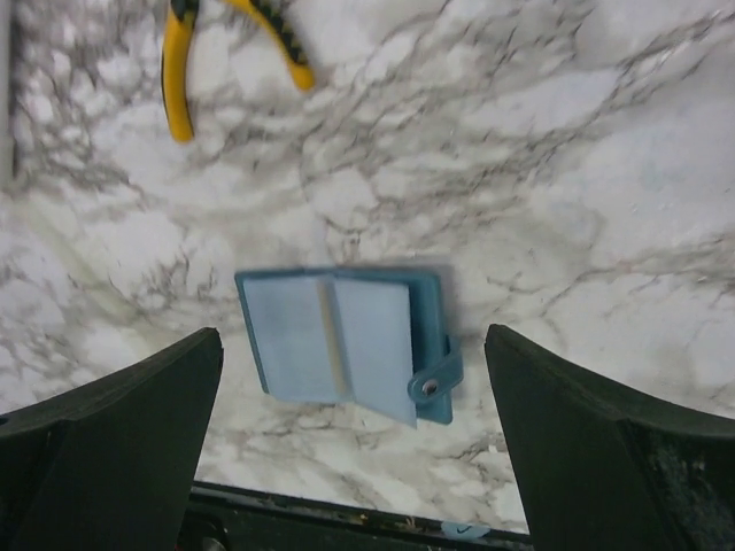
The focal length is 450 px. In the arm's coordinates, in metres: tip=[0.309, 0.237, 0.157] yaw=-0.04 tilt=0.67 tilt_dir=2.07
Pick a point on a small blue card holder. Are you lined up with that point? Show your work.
Small blue card holder: pixel (434, 350)
Spot straight below the gripper: (448, 243)
Error right in the picture ≈ -0.001 m
Error up in the picture ≈ -0.064 m
Picture right, in the arm's axes = (cos(yaw), sin(yaw)) = (cos(-0.04), sin(-0.04)) = (0.999, -0.040)
Picture up, in the arm's axes = (-sin(yaw), cos(yaw)) = (0.040, 0.999)
Move = error right * picture right + error up * picture up = -0.001 * (0.999, -0.040) + (-0.064) * (0.040, 0.999) = (-0.004, -0.064) m
Goal = tip + move = (0.309, 0.237) + (-0.004, -0.064) = (0.305, 0.173) m
Length of the move = sqrt((-0.004)^2 + (-0.064)^2) = 0.064 m
Lined up (within 0.02 m)? 0.064 >= 0.02, so no
